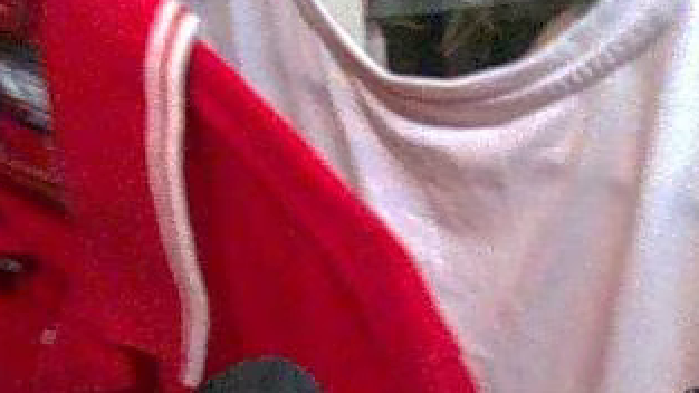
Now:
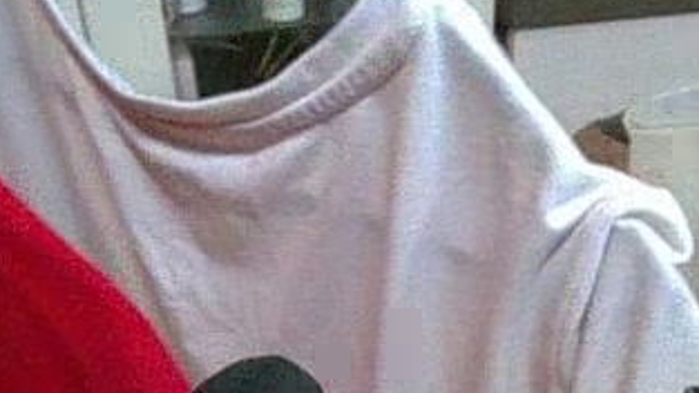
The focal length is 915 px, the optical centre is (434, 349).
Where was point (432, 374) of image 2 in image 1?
[669, 333]
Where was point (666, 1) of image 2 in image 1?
out of view
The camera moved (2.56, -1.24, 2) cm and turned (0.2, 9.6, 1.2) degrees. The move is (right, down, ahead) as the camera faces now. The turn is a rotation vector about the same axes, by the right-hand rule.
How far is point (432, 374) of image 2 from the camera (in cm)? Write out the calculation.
Same point in image 1: (669, 333)
Lens distortion: small
Without the rotation = (669, 333) rotated by (-0.2, -9.6, -1.2) degrees = (511, 333)
Parallax in x = 511 - 432 = 79 px
Pixels from centre = 511 - 434 = 77 px
Depth = (focal length · move right - pixels from centre · move ahead) / parallax = (915 · 2.56 - 77 · 2) / 79 = (2342.4 - 154) / 79 = 2188.4 / 79 = 27.7 cm
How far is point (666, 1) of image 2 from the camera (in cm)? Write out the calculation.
Same point in image 1: out of view, so can't triangulate
Depth by eye ≈ 92.7 cm
